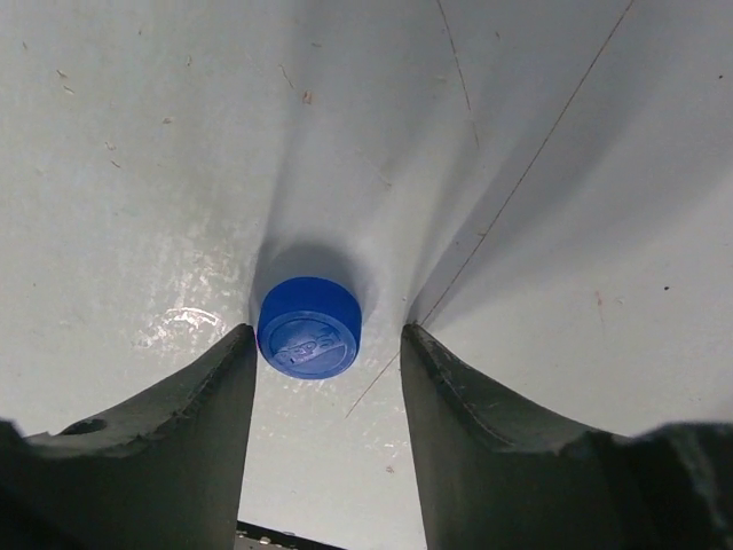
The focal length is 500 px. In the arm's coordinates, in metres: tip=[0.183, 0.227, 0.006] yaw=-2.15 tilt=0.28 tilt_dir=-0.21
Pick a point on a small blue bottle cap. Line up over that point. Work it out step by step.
Small blue bottle cap: pixel (309, 320)
Where the gripper would land: (326, 334)
Gap right in the image ≈ -0.003 m
Gap up in the image ≈ 0.015 m
Image right, in the arm's axes = (cos(yaw), sin(yaw)) = (cos(-2.15), sin(-2.15)) = (-0.547, -0.837)
Image up, in the arm's axes = (-sin(yaw), cos(yaw)) = (0.837, -0.547)
Move = gap right * image right + gap up * image up = -0.003 * (-0.547, -0.837) + 0.015 * (0.837, -0.547) = (0.014, -0.006) m
Target = tip + move = (0.183, 0.227) + (0.014, -0.006) = (0.197, 0.221) m
Length of the move = sqrt(0.014^2 + (-0.006)^2) = 0.015 m
Lined up already (within 0.02 m)? 0.015 < 0.02, so yes
